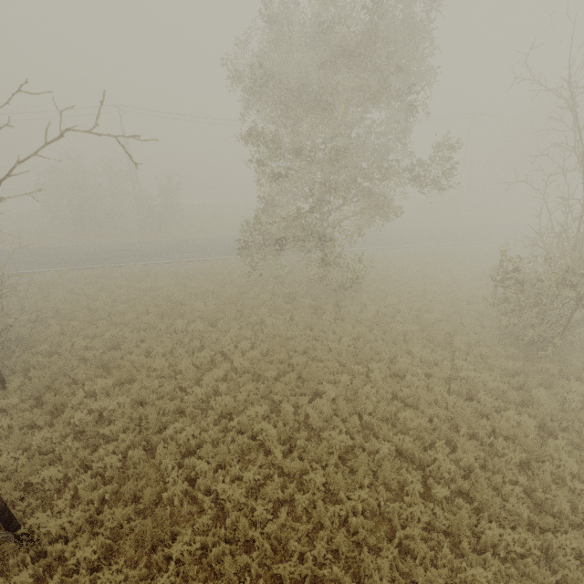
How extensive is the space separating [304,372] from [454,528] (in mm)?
5487

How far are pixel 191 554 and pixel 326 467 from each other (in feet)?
10.7

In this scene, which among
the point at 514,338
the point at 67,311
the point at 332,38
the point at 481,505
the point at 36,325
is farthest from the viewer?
the point at 67,311

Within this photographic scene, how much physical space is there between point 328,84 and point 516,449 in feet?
46.9

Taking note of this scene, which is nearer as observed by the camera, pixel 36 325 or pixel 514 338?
pixel 514 338

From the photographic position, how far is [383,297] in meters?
16.5

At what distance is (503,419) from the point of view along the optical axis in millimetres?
8422

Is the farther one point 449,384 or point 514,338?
point 514,338

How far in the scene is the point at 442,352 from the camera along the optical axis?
11.4 metres

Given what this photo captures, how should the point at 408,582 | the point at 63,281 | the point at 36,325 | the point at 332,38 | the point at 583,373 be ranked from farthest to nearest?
1. the point at 63,281
2. the point at 36,325
3. the point at 332,38
4. the point at 583,373
5. the point at 408,582

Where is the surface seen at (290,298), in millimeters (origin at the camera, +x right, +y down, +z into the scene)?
(-74, 370, 15766)

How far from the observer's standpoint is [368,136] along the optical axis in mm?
11617

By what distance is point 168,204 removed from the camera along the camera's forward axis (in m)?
34.0

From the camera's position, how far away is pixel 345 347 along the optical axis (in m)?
11.6

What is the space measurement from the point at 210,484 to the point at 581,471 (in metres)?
8.85

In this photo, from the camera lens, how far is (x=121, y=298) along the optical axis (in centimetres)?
1612

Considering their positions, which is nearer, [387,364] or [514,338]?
[387,364]

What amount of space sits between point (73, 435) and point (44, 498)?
1749 mm

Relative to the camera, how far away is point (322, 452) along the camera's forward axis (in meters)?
7.45

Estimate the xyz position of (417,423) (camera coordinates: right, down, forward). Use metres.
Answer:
(3.45, 3.63, 8.03)
